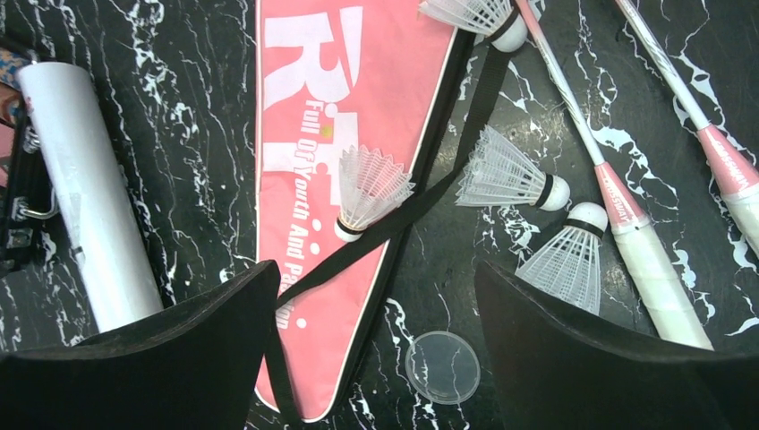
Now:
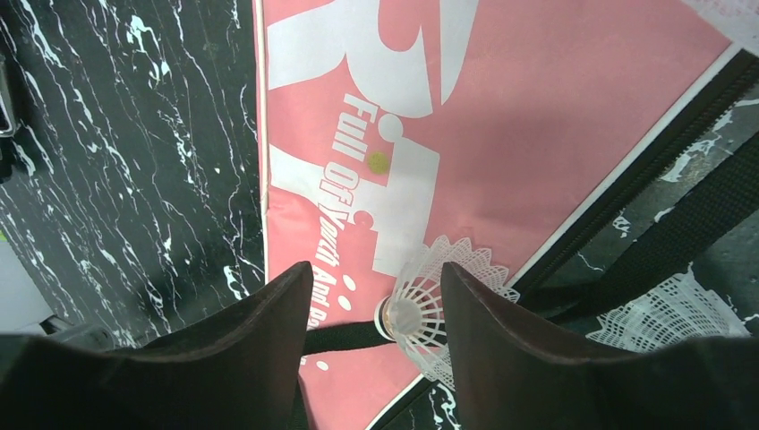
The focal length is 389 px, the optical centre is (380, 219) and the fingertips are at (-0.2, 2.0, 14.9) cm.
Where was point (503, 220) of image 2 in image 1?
[393, 136]
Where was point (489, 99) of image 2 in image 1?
[374, 77]
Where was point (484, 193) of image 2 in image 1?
[381, 125]
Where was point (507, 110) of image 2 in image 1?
[382, 80]
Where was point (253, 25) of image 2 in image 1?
[256, 81]
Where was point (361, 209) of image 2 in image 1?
[319, 162]
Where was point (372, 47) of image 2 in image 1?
[318, 72]
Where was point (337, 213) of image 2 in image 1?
[306, 169]
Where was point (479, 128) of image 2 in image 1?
[372, 93]
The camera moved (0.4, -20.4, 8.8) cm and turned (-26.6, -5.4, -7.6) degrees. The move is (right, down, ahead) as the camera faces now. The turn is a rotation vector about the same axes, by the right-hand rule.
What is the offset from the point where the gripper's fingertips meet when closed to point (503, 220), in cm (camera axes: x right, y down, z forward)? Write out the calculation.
Same point in image 1: (393, 136)
Lens distortion: small
With the camera's turn undone = (393, 136) rotated by (26.6, 5.4, 7.6) degrees = (467, -87)
Shift in y = -87 - 220 = -307 px
Pixels from centre = -87 - 219 = -306 px
Depth = (focal length * move down - pixels from centre * move ahead) / shift = (389 * (-20.4) - (-306) * 8.8) / (-307) = (-7935.6 - (-2692.8)) / (-307) = -5242.8 / (-307) = 17.1 cm
Right of the camera = (x - centre x) * depth / focal length = (503 - 380) * 17.1 / 389 = 5.4 cm
Down from the camera = (y - centre y) * depth / focal length = (220 - 219) * 17.1 / 389 = 0.0 cm
From the fingertips = (right, down, depth) - fingertips = (5.4, 0.0, 17.1) - (-0.2, 2.0, 14.9) = (5.6, -2.0, 2.2) cm
Is that point where the fingertips would close? no
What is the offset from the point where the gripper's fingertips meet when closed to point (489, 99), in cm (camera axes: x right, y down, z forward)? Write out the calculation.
Same point in image 1: (374, 77)
Lens distortion: small
With the camera's turn undone = (374, 77) rotated by (26.6, 5.4, 7.6) degrees = (457, -191)
Shift in y = -191 - 99 = -290 px
Pixels from centre = -191 - 219 = -410 px
Depth = (focal length * move down - pixels from centre * move ahead) / shift = (389 * (-20.4) - (-410) * 8.8) / (-290) = (-7935.6 - (-3608)) / (-290) = -4327.6 / (-290) = 14.9 cm
Right of the camera = (x - centre x) * depth / focal length = (489 - 380) * 14.9 / 389 = 4.2 cm
Down from the camera = (y - centre y) * depth / focal length = (99 - 219) * 14.9 / 389 = -4.6 cm
From the fingertips = (right, down, depth) - fingertips = (4.2, -4.6, 14.9) - (-0.2, 2.0, 14.9) = (4.4, -6.6, 0.0) cm
Is that point where the fingertips would close? no
